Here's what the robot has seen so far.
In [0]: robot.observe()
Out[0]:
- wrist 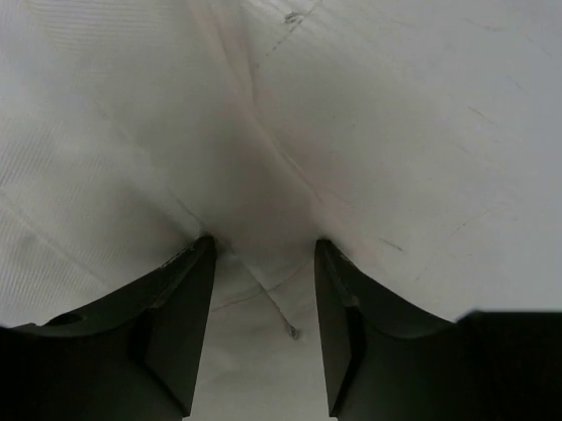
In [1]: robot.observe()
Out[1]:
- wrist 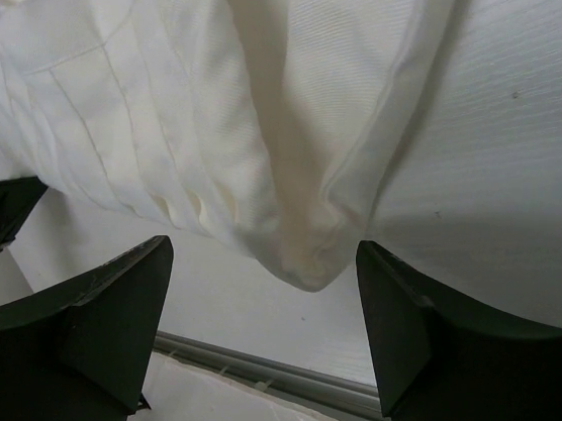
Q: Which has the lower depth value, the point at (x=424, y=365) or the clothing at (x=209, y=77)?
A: point at (x=424, y=365)
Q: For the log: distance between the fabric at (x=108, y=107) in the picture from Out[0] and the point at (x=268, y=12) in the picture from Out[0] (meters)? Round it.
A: 0.06
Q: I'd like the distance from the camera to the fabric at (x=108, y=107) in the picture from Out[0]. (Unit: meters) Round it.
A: 0.12
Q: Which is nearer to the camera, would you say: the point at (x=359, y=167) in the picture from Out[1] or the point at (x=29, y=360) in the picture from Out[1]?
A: point at (x=29, y=360) in the picture from Out[1]
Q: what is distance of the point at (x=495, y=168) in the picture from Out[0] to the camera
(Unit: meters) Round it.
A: 0.15
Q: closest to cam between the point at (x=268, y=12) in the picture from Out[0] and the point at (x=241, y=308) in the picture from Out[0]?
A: point at (x=268, y=12) in the picture from Out[0]
